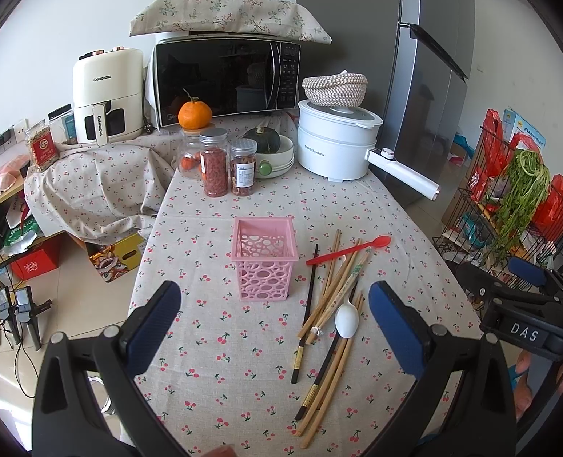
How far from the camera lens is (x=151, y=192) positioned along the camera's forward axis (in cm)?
57.7

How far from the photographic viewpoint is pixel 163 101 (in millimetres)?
457

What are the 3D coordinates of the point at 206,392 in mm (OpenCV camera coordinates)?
(-88, 197, 204)

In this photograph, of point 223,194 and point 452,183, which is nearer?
point 223,194

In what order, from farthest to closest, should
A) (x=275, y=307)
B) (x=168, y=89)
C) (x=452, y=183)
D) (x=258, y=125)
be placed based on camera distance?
(x=452, y=183) > (x=258, y=125) > (x=168, y=89) > (x=275, y=307)

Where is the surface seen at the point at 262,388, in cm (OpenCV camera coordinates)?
(-2.1, 19.3, 21.8)

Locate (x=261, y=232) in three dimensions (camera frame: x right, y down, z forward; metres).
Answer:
(-0.028, 0.006, 0.311)

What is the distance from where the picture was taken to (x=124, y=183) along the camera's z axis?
52.4cm

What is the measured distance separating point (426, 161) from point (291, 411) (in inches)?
43.06

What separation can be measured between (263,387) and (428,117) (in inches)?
37.31

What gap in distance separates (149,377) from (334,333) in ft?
0.843

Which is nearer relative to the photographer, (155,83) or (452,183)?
(155,83)

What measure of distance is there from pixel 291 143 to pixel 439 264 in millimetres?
471

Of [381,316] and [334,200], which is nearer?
[381,316]

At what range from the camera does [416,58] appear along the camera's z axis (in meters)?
0.416

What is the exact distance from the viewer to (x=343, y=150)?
50.7cm

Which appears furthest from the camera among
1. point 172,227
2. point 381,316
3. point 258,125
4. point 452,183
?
point 452,183

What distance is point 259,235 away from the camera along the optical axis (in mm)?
313

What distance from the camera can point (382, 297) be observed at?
3.82 inches

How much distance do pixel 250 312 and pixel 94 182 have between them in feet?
1.843

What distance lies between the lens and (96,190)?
468mm

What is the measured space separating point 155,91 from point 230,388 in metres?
0.644

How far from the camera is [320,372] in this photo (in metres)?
0.236
